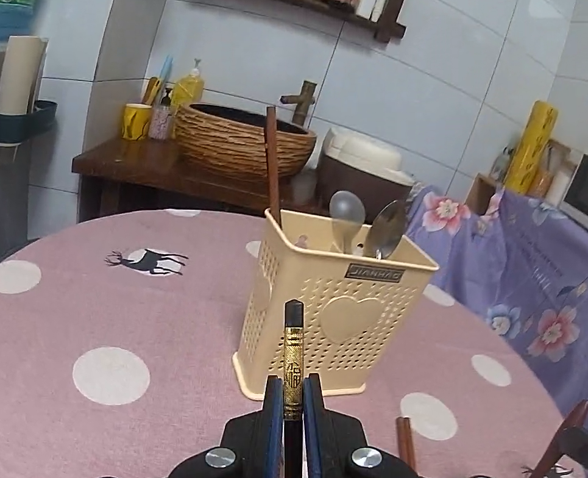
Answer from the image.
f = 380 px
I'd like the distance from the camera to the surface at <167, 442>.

~23.9cm

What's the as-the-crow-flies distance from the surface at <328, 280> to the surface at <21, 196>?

~93.2cm

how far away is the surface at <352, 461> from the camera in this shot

~7.0cm

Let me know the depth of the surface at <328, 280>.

~26.7cm

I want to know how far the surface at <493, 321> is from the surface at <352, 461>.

~109.6cm

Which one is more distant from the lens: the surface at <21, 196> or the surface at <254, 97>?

the surface at <254, 97>

